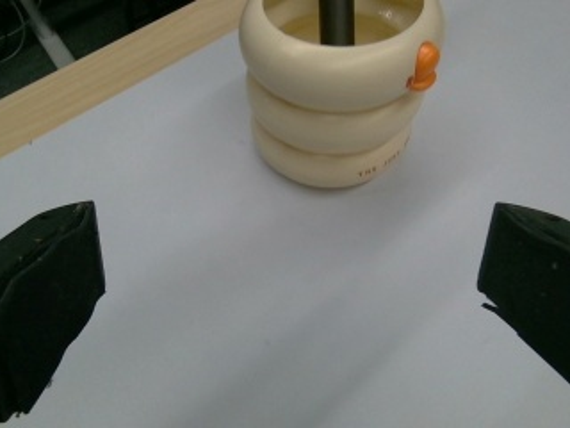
Between the small orange knob at pixel [423, 65] and the surface at [383, 150], the one that comes first in depth is the small orange knob at pixel [423, 65].
Between the surface at [280, 393] and the surface at [547, 40], the one more in the foreground is the surface at [280, 393].
Measured point to point, the surface at [280, 393] and the small orange knob at pixel [423, 65] are 17 centimeters apart.
Seen from the camera, the surface at [485, 402] lies at a depth of 19 centimeters.
